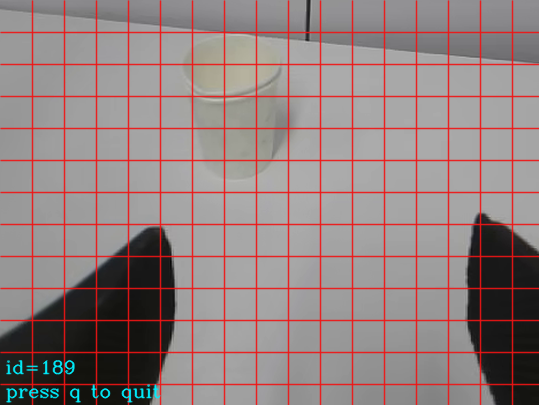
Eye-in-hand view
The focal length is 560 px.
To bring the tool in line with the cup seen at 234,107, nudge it left.
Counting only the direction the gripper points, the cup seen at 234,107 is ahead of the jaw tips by 25 centimeters.
